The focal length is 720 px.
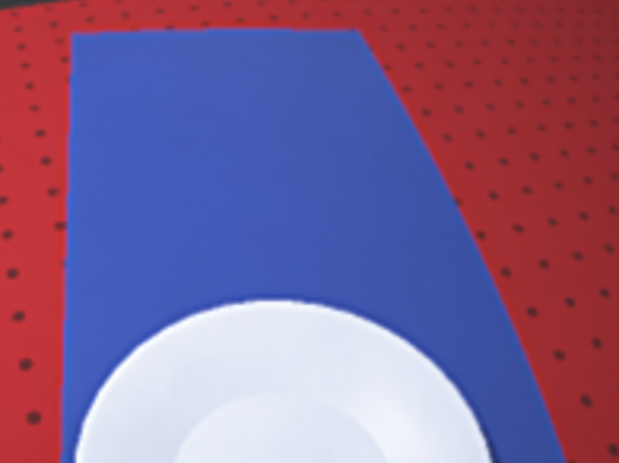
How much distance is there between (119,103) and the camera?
0.426 m

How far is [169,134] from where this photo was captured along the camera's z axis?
0.410 m

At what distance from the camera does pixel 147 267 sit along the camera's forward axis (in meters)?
0.333

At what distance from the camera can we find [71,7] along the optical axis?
1.684 ft

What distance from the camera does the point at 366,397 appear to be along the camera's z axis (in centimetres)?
29.3

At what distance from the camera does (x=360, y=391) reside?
294 millimetres

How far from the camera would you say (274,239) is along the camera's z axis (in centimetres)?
36.1

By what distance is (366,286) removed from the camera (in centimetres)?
34.9
